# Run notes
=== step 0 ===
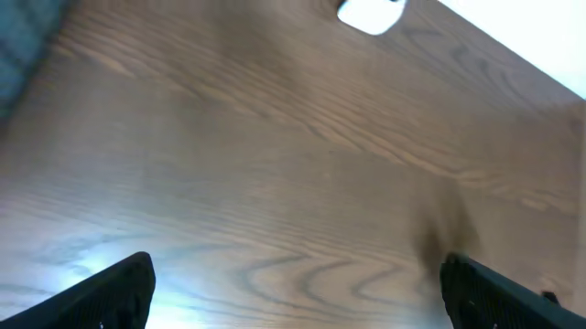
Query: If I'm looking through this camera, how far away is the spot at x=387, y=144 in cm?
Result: About 52.0 centimeters.
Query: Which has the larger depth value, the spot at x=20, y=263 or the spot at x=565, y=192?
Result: The spot at x=565, y=192.
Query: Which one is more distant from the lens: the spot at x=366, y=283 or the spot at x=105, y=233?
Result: The spot at x=366, y=283.
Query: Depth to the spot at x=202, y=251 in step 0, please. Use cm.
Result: About 38.2 centimeters.
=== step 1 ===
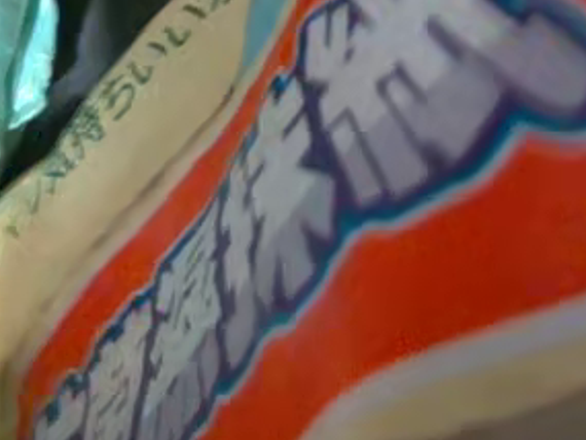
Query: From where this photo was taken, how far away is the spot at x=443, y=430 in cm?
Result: About 6.1 centimeters.
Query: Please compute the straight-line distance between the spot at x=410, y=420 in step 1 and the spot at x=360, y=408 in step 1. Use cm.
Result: About 0.4 centimeters.
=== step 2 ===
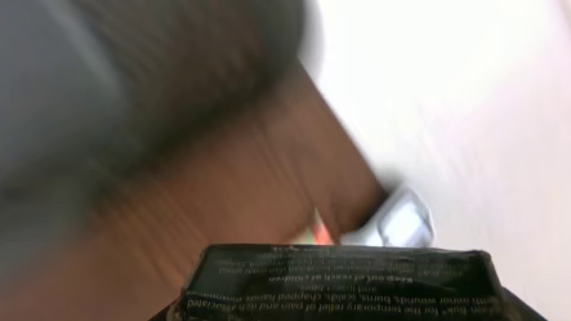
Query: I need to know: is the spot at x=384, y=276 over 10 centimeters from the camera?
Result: Nope.
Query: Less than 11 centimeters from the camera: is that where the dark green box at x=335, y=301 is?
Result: Yep.
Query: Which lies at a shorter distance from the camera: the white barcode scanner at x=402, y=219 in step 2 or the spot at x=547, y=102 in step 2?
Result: The spot at x=547, y=102 in step 2.
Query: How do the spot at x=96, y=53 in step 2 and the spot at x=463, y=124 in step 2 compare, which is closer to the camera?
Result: The spot at x=96, y=53 in step 2.
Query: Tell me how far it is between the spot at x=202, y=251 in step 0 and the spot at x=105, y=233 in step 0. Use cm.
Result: About 11.1 centimeters.
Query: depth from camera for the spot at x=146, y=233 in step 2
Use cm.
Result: About 47.4 centimeters.
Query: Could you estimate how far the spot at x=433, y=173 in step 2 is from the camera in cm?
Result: About 63.1 centimeters.
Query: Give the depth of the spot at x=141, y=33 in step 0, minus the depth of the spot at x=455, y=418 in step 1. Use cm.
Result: 30.4 centimeters.
